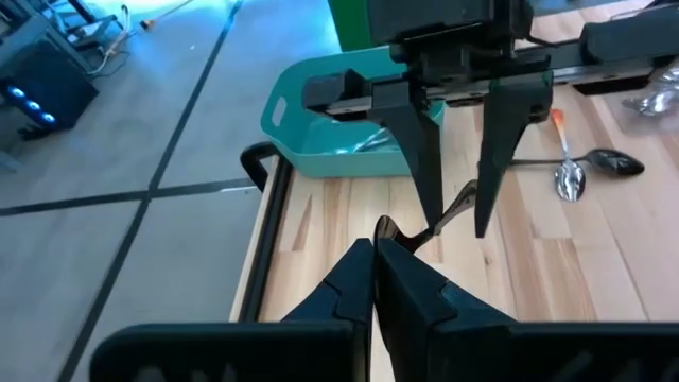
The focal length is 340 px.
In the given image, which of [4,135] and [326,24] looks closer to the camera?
[326,24]

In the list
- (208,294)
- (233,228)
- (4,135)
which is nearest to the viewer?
(208,294)

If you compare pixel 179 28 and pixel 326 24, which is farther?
pixel 179 28

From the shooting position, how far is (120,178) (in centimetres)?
217.8

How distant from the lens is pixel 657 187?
1.393 feet

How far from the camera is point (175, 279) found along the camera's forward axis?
1.589 metres

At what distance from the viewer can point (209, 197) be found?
1848 mm

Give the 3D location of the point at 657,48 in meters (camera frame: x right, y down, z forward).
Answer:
(0.127, -0.059, 0.138)

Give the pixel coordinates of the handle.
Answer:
[454, 207]

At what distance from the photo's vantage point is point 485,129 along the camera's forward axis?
0.176 meters

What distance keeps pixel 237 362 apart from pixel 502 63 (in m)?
0.185

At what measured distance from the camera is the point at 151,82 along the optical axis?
2862 mm

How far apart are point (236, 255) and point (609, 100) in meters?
1.447

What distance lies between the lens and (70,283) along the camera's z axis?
1.756 metres

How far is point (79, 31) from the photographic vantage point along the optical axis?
3.733 meters

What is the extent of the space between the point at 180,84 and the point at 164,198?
47.16 inches

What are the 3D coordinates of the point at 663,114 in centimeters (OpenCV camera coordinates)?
(44.9, -11.3, 47.7)

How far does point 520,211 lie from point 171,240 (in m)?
1.710
